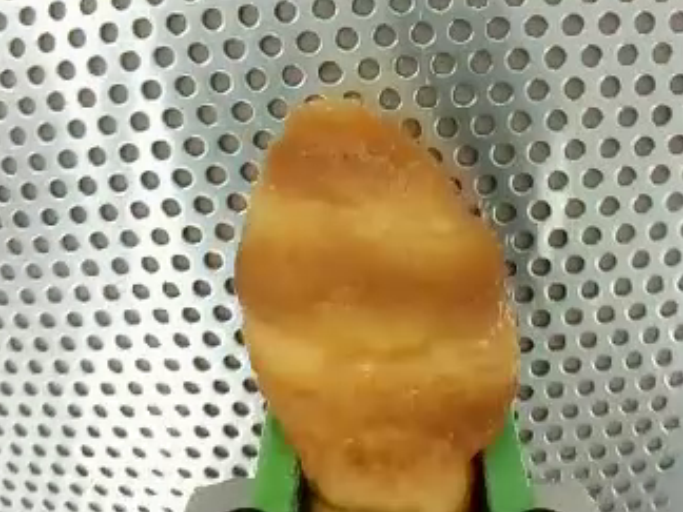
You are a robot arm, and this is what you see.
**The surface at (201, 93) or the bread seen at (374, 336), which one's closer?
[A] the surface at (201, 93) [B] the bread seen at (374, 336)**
B

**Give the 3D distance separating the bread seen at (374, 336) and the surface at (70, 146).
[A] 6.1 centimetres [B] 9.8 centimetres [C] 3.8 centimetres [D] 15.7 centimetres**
B

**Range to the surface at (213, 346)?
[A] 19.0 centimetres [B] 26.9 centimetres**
A

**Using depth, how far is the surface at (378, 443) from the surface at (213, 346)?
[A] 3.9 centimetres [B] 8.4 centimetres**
B

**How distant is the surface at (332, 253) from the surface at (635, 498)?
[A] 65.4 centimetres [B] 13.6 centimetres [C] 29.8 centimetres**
B

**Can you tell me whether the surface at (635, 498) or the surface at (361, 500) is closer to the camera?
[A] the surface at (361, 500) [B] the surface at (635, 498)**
A

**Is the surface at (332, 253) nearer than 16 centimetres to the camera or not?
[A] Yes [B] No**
A

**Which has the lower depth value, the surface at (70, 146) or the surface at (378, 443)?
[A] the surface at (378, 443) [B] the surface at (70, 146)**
A

